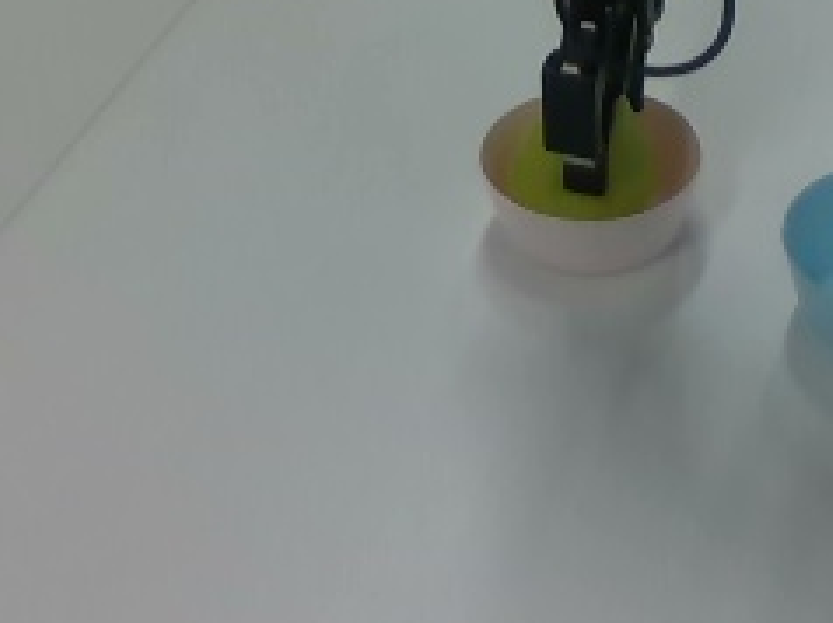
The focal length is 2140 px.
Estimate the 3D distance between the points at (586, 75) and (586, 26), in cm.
3.1
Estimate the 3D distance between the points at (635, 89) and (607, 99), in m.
0.085
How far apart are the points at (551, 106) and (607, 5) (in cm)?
5.5
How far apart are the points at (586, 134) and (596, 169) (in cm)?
5.3
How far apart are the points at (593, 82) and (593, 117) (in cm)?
2.3
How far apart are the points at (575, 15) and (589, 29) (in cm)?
1.1
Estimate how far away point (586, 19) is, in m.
1.012
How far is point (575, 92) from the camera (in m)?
1.003
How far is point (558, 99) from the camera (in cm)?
101.1
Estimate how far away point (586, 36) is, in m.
1.016
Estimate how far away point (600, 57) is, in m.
1.023
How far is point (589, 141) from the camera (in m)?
1.022
